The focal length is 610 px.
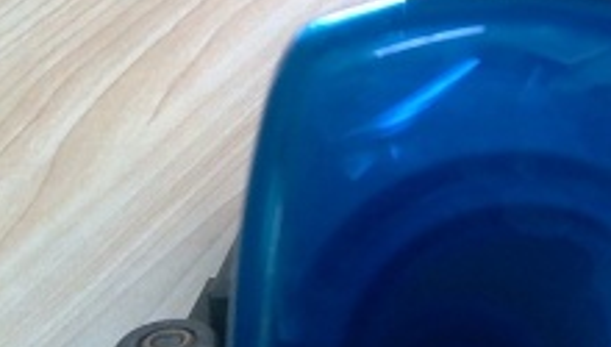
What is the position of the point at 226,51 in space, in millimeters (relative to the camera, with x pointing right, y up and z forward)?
(-29, 46, 236)

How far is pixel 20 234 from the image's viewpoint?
8.60 inches

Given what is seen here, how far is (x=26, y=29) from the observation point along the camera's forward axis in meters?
0.249

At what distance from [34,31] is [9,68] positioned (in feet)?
0.056

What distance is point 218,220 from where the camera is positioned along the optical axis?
0.696ft

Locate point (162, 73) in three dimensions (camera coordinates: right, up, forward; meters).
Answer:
(-0.053, 0.037, 0.236)

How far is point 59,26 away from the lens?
248 mm

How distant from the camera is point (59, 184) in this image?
0.734ft

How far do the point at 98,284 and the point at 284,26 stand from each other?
11.6 cm

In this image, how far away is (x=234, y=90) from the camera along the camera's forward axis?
0.230 m

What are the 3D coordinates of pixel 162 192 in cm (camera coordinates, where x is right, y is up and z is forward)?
(-5.0, -0.7, 21.8)

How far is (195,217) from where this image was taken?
213 mm

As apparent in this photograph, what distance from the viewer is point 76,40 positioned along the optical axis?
245 millimetres

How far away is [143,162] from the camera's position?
0.223 meters
